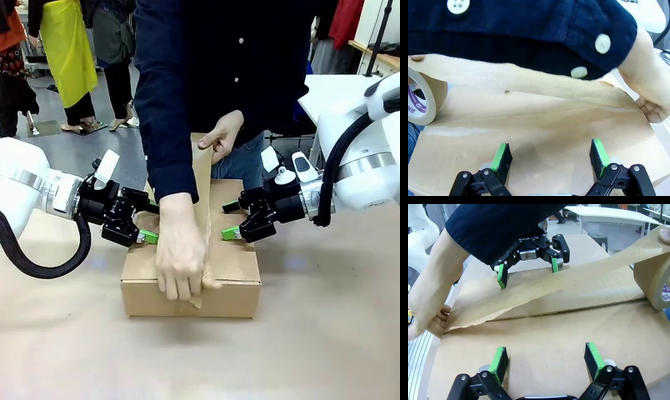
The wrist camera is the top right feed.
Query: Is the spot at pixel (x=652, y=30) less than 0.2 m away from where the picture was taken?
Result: No.
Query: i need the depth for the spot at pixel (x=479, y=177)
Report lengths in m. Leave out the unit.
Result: 0.093
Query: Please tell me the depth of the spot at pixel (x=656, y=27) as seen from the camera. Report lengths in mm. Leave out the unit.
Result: 392
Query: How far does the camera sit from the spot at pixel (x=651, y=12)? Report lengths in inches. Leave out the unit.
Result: 14.6
